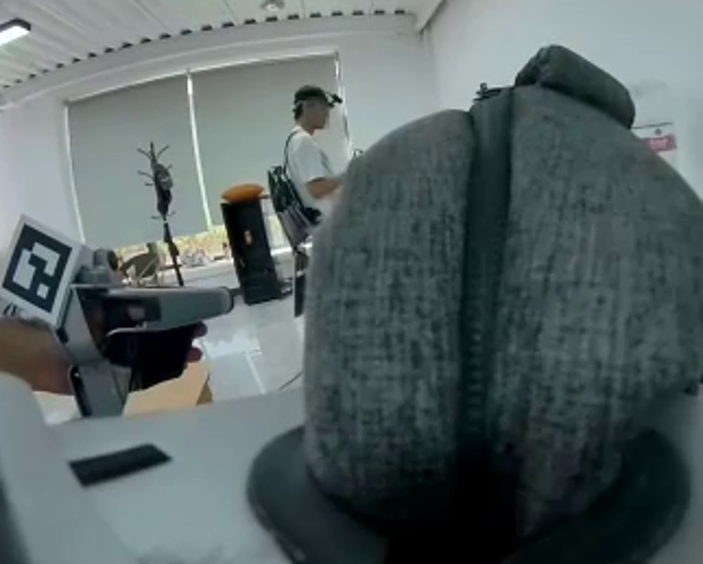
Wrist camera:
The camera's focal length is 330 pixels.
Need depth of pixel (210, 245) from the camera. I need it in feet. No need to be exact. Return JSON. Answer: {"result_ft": 13}
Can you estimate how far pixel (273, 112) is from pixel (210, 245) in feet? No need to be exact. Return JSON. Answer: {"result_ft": 5}
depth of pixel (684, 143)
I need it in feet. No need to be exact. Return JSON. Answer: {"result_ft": 2}
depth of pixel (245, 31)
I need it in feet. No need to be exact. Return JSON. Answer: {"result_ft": 10}
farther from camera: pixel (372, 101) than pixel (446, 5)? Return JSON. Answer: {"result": true}
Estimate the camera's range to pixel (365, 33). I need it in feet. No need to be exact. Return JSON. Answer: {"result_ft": 10}
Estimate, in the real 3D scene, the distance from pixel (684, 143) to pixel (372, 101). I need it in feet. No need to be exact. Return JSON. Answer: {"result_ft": 10}
